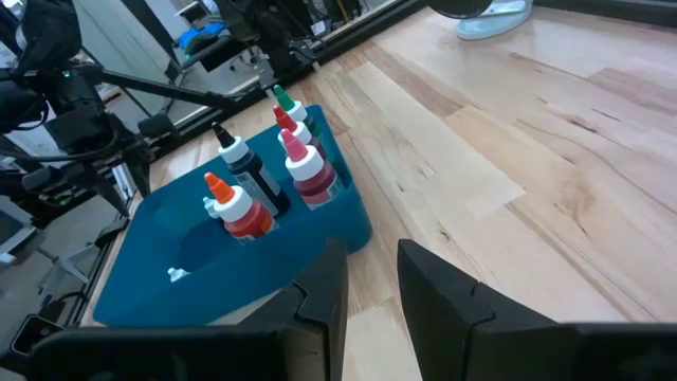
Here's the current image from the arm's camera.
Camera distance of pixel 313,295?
Measured from the camera, pixel 313,295 is 6.9 cm away.

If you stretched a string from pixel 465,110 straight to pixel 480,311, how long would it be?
The segment joining pixel 465,110 and pixel 480,311 has a length of 35.7 cm.

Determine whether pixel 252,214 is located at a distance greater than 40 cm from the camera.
No.

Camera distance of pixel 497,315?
The depth of pixel 497,315 is 6.0 cm.

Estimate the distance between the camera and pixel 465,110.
The distance between the camera and pixel 465,110 comes out to 38.1 cm.

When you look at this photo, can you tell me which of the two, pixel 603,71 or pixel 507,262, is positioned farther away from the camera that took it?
Given pixel 603,71 and pixel 507,262, the farther one from the lens is pixel 603,71.

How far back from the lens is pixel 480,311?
The camera is separated from pixel 480,311 by 6.2 cm.

